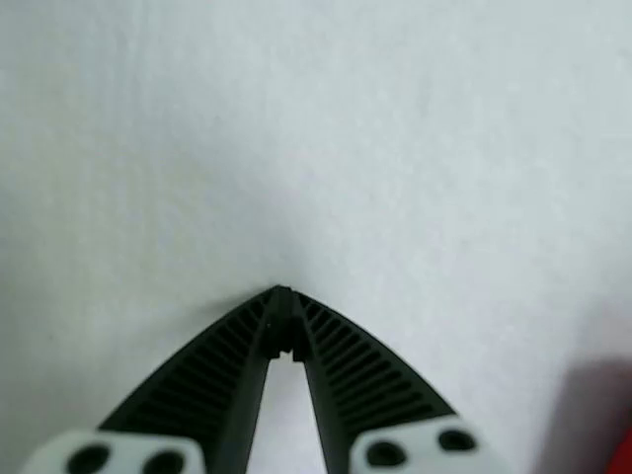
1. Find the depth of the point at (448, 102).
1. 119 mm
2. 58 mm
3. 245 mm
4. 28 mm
1
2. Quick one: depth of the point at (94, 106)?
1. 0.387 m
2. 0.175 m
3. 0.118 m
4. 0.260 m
3
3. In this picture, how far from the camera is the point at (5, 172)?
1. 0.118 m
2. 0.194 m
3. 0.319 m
1
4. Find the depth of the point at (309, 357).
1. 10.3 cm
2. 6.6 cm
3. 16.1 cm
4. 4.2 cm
1
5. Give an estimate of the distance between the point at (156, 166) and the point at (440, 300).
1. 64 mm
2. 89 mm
2
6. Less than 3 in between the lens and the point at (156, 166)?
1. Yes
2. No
2
